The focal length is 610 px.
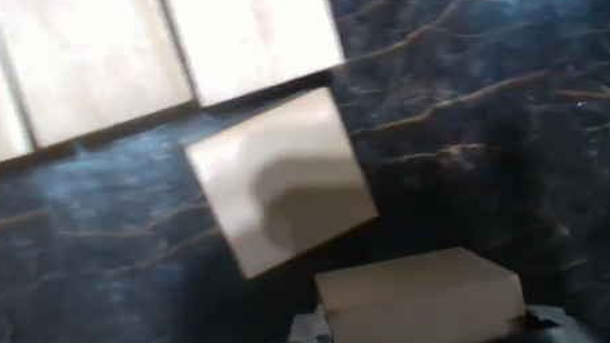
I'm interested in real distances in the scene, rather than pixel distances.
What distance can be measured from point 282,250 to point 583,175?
0.18m

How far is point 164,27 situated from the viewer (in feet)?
0.75

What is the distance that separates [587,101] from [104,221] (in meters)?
0.26

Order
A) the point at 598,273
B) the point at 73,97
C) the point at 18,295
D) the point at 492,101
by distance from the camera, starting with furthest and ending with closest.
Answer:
the point at 598,273 > the point at 492,101 > the point at 18,295 > the point at 73,97

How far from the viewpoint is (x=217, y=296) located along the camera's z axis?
0.30m

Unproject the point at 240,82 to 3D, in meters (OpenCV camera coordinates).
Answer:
(-0.025, -0.034, 0.237)

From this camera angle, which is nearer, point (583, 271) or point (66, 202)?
point (66, 202)

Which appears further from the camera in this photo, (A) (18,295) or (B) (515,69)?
(B) (515,69)

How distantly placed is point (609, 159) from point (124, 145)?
0.26m

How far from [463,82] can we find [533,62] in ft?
0.13

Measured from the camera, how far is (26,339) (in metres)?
0.29

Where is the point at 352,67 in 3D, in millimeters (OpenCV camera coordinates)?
(23, -51, 303)

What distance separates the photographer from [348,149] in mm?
247

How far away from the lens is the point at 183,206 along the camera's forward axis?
0.29m

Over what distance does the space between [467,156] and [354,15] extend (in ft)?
0.31

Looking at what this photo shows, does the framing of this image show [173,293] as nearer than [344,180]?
No

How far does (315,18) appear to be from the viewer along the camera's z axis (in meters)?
0.24

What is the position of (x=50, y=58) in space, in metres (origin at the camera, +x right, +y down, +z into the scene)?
(-0.092, -0.041, 0.223)

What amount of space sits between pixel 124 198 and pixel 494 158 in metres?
0.19

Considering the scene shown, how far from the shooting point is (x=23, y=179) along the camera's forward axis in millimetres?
280

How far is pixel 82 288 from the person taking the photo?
0.29 metres

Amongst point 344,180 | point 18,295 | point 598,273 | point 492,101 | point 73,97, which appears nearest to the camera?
point 73,97

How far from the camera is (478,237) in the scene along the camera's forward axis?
1.060ft
